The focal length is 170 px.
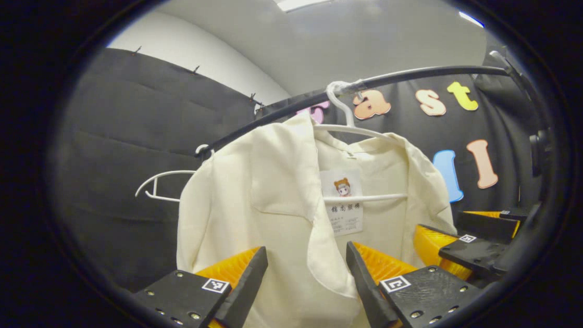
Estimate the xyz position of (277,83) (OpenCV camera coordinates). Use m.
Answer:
(-0.244, -1.489, 2.432)

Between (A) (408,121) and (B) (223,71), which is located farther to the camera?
(B) (223,71)

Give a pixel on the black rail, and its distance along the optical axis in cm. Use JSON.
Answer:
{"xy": [419, 71], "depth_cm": 16.7}

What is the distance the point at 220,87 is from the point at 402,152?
1.395 m

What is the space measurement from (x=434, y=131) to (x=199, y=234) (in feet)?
3.263

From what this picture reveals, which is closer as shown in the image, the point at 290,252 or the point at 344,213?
the point at 290,252

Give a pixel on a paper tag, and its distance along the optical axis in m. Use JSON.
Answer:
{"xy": [343, 207], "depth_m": 0.198}

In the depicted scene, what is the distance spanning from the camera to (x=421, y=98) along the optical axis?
2.273 ft

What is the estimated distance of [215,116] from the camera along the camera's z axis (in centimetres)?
108.9

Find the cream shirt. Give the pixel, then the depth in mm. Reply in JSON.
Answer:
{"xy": [263, 197], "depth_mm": 168}

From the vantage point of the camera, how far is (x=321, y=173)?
0.199 meters

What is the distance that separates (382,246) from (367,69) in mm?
2803

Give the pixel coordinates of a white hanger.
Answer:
(359, 130)

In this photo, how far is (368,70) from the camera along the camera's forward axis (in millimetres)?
2036

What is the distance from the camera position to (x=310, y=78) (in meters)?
2.376

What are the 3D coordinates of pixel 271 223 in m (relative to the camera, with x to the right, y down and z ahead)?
(-0.021, 0.070, 0.162)

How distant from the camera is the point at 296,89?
8.672 ft

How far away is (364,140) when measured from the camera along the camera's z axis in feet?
0.807

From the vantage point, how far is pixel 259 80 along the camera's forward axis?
1.937 meters

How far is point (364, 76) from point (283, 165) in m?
2.865

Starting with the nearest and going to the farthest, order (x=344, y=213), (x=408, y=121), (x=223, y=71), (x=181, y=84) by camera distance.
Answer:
(x=344, y=213) < (x=408, y=121) < (x=181, y=84) < (x=223, y=71)

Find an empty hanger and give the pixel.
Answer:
(161,185)
